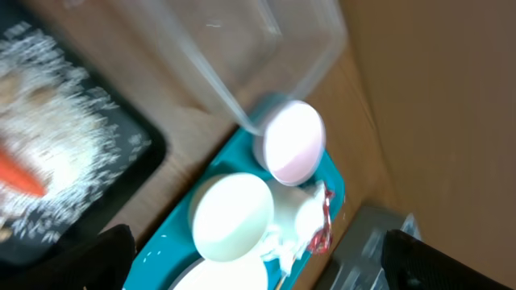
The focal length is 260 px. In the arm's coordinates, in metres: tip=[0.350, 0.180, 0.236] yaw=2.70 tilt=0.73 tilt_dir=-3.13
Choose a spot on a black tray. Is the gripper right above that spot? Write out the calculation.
Black tray: pixel (24, 252)
Spot straight below the gripper: (117, 148)
Gap right in the image ≈ -0.083 m
Gap up in the image ≈ -0.090 m
Image right, in the arm's axes = (cos(yaw), sin(yaw)) = (cos(2.70), sin(2.70)) = (-0.904, 0.427)
Image up, in the arm's axes = (-sin(yaw), cos(yaw)) = (-0.427, -0.904)
Move = gap right * image right + gap up * image up = -0.083 * (-0.904, 0.427) + (-0.090) * (-0.427, -0.904) = (0.113, 0.046) m
New position = tip + move = (0.350, 0.180) + (0.113, 0.046) = (0.463, 0.226) m
Distance to move = sqrt(0.113^2 + 0.046^2) = 0.122 m
Lined up (within 0.02 m)? 0.122 >= 0.02, so no
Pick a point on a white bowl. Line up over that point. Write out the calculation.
White bowl: pixel (231, 205)
Spot straight below the gripper: (117, 148)
Gap right in the image ≈ 0.142 m
Gap up in the image ≈ -0.097 m
Image right, in the arm's axes = (cos(yaw), sin(yaw)) = (cos(2.70), sin(2.70)) = (-0.904, 0.427)
Image up, in the arm's axes = (-sin(yaw), cos(yaw)) = (-0.427, -0.904)
Move = gap right * image right + gap up * image up = 0.142 * (-0.904, 0.427) + (-0.097) * (-0.427, -0.904) = (-0.087, 0.148) m
New position = tip + move = (0.350, 0.180) + (-0.087, 0.148) = (0.263, 0.328) m
Distance to move = sqrt((-0.087)^2 + 0.148^2) = 0.172 m
Lined up before moving (within 0.02 m)? 0.172 >= 0.02, so no
